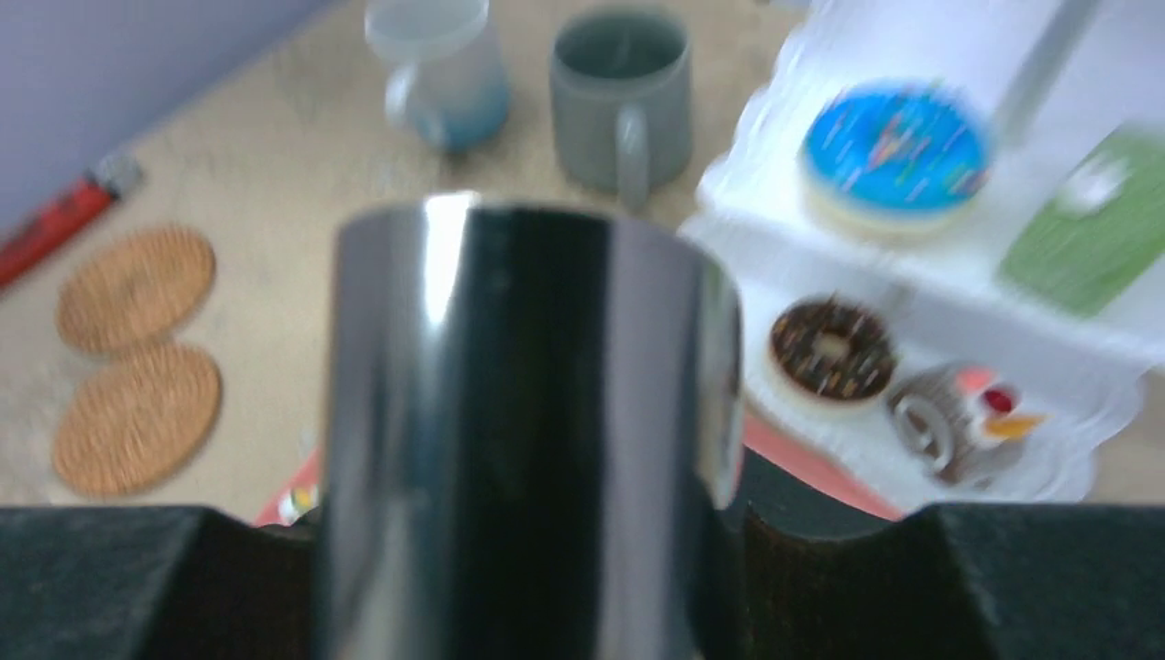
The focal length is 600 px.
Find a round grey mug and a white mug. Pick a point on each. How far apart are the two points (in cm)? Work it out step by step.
Round grey mug: pixel (620, 61), depth ≈ 42.4 cm
White mug: pixel (447, 110), depth ≈ 41.9 cm
Gap in the image plane ≈ 12.8 cm
Depth gap = 42.4 − 41.9 = 0.5 cm
Distance = √(gap in the image plane² + depth gap²) = √(12.8² + 0.5²) = 12.8 cm
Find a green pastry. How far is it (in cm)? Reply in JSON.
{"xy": [1090, 244], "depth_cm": 18.3}
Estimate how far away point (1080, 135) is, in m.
0.240
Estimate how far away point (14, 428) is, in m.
0.365
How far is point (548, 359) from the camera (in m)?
0.065
